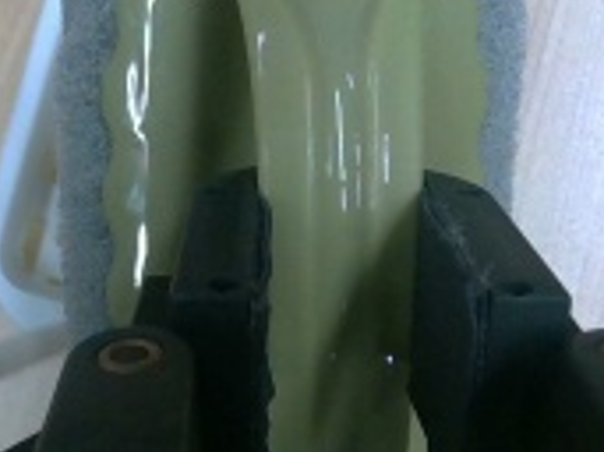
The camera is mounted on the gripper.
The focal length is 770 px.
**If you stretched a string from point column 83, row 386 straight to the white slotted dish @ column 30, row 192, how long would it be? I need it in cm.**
Approximately 15.7 centimetres.

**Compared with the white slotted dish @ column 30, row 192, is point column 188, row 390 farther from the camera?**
No.

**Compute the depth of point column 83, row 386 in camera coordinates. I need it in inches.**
Close to 2.7 inches.

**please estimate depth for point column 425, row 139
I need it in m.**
I'd estimate 0.113 metres.

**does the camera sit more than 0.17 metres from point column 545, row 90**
Yes.

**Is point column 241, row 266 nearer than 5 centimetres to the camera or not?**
No.

